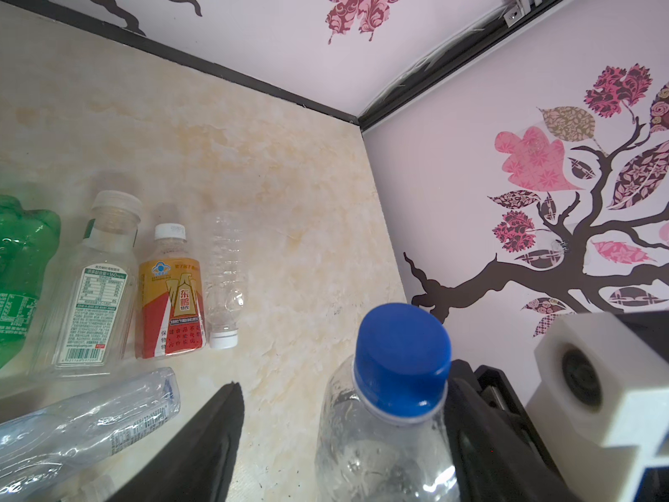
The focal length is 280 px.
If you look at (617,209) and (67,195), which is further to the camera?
(617,209)

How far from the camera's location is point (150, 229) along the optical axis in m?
0.339

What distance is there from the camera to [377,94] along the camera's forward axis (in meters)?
0.734

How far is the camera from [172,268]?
0.296 metres

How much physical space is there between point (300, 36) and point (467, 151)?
0.436 meters

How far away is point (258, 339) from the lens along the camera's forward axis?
410 millimetres

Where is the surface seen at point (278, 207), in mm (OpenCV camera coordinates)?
(-97, -73, 490)

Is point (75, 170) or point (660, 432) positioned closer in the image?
point (660, 432)

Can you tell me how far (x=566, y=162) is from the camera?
54.0cm

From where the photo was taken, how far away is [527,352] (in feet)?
2.064

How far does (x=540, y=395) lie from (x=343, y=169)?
0.582 meters

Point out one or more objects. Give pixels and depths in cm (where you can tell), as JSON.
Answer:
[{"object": "counter", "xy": [304, 208], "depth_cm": 53.6}, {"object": "clear blue-capped plastic bottle", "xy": [386, 439]}]

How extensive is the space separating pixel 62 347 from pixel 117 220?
0.114 m

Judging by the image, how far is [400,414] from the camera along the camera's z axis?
0.286 ft

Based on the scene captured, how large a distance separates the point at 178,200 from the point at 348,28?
0.432 m

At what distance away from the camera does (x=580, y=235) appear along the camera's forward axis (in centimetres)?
54.1

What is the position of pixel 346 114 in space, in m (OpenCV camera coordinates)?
(0.034, -0.356, 0.763)

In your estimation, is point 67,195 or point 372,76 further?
point 372,76
